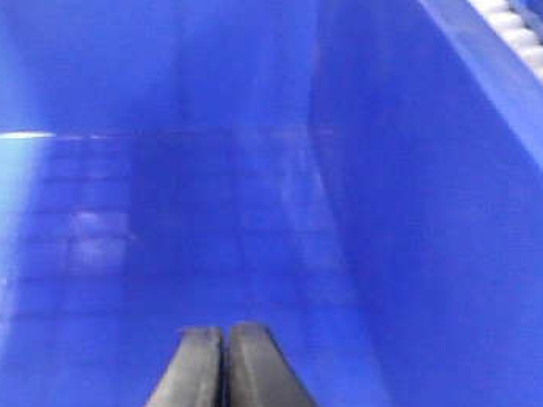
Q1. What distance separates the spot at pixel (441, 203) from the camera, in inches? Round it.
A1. 11 inches.

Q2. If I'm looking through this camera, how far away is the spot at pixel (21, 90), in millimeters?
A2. Around 517 millimeters.

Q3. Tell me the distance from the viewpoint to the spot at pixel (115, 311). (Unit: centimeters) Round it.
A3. 39 centimeters.

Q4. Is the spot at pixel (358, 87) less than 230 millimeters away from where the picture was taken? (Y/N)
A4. N.

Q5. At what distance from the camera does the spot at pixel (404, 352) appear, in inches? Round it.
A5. The spot at pixel (404, 352) sits about 13 inches away.

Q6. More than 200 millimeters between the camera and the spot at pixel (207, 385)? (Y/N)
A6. N.

